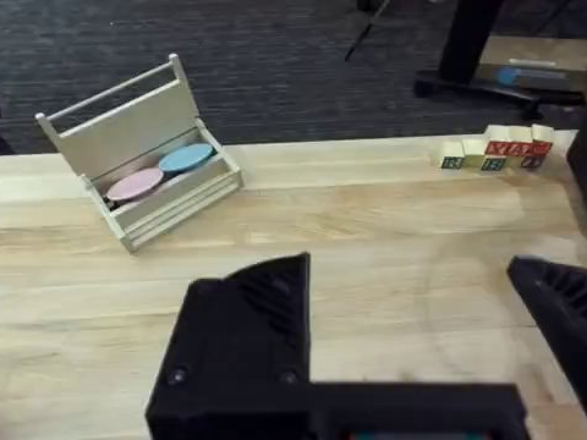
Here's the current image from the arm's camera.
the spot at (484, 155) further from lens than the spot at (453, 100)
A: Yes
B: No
B
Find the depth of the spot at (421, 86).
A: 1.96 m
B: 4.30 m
A
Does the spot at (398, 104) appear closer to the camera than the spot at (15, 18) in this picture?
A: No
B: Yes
B
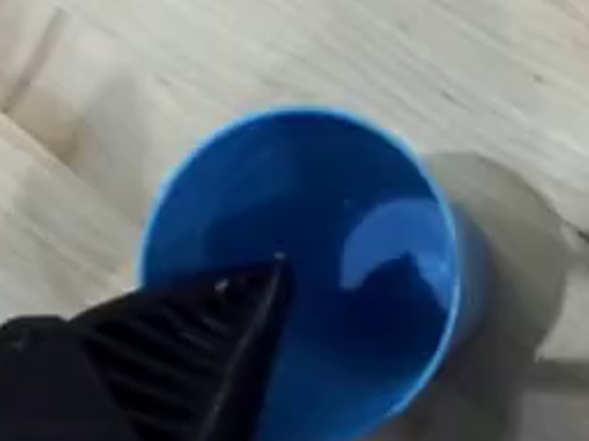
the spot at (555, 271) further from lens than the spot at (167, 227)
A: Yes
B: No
A
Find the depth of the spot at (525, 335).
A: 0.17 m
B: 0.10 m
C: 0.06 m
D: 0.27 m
D
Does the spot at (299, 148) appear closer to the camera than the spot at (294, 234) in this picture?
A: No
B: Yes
B
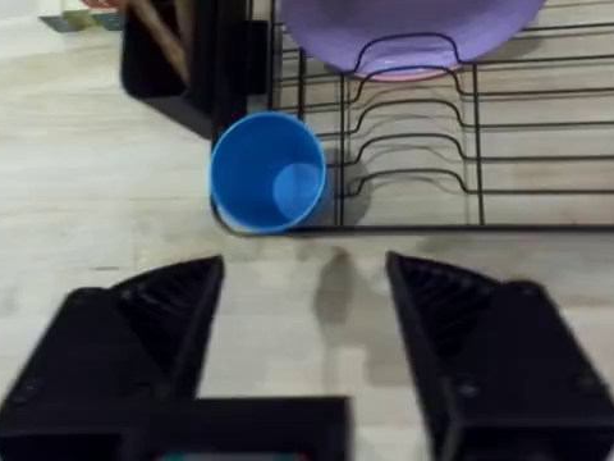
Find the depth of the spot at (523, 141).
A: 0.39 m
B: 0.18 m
A
